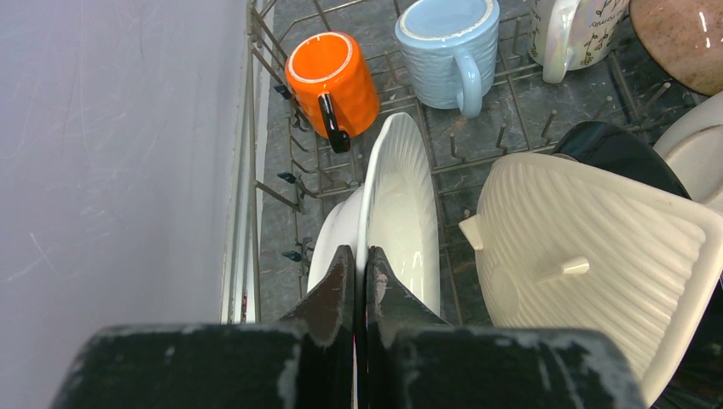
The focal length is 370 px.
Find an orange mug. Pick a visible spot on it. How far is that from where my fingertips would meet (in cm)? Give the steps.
Where the fingertips would meet: at (362, 251), depth ≈ 14.9 cm
Orange mug: at (330, 80), depth ≈ 35.9 cm
Forward = object depth - fingertip depth = 35.9 - 14.9 = 21.0 cm
Right of the fingertips ≈ -3.4 cm
Down from the fingertips ≈ -14.1 cm
Straight-line distance = √(forward² + right² + down²) = √(21.0² + (-3.4)² + (-14.1)²) = 25.5 cm
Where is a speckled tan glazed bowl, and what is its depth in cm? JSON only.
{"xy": [676, 25], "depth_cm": 30.1}
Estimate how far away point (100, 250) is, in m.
0.35
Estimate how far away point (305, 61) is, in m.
0.38
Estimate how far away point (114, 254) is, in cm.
36.6
